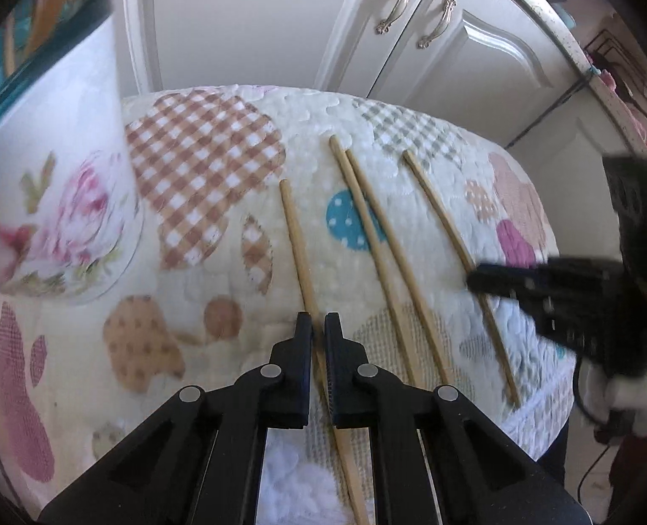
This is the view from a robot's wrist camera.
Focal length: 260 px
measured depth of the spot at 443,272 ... 167 millimeters.
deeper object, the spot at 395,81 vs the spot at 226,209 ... The spot at 395,81.
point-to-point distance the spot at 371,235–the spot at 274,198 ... 62 millimeters.
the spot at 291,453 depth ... 105 millimeters.
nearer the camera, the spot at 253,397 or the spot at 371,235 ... The spot at 253,397.
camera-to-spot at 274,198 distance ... 148 millimeters.
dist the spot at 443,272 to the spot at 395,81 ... 363 millimeters.
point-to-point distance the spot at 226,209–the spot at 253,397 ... 105 millimeters.
